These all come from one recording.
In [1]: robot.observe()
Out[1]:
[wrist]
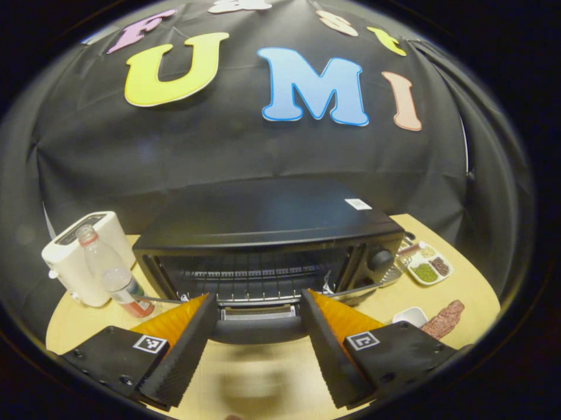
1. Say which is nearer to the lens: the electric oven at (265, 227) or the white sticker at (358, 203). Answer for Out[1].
electric oven
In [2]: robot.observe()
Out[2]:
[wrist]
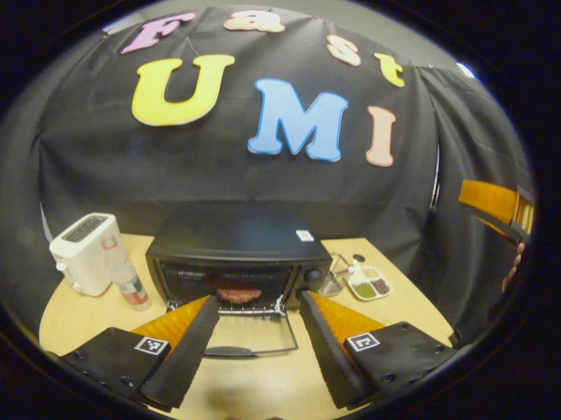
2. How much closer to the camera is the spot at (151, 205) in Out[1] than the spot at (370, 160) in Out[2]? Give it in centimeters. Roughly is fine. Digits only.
24
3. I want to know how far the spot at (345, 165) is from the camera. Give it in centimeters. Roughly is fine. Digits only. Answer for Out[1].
54
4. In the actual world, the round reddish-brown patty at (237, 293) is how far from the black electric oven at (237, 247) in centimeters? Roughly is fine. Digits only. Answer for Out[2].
11
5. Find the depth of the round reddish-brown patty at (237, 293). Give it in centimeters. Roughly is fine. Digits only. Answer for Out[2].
33
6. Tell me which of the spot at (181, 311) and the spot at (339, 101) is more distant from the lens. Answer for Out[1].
spot at (339, 101)
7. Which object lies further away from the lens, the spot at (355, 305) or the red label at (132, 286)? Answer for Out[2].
spot at (355, 305)
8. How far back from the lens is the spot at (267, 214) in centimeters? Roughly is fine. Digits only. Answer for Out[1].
24
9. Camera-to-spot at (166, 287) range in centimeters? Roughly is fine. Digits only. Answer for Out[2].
30
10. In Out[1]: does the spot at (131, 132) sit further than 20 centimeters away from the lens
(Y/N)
Y
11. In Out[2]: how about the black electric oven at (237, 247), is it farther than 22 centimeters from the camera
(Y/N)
Y
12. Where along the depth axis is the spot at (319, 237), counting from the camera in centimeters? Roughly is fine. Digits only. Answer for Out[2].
79
